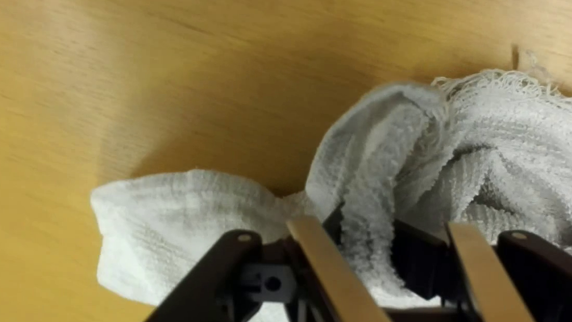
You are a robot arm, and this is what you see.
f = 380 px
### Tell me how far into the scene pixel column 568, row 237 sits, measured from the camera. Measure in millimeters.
228

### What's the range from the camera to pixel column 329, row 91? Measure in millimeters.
236

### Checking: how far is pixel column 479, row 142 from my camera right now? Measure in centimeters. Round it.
22

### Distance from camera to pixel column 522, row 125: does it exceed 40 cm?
Nope

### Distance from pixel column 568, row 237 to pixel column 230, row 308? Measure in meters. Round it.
0.23

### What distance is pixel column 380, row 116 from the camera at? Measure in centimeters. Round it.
16

